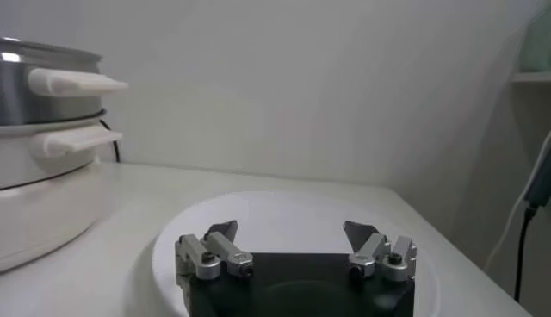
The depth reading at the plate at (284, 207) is 463 millimetres.
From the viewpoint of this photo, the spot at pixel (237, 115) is 618 millimetres away.
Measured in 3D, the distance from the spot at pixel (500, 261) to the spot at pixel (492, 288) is 334 millimetres.
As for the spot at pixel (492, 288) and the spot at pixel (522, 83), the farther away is the spot at pixel (522, 83).
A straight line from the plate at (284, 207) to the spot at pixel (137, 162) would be 389 millimetres long.
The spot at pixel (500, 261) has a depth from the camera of 587 millimetres.
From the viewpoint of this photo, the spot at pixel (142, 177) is 565 millimetres away.
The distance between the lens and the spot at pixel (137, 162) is 647 millimetres.
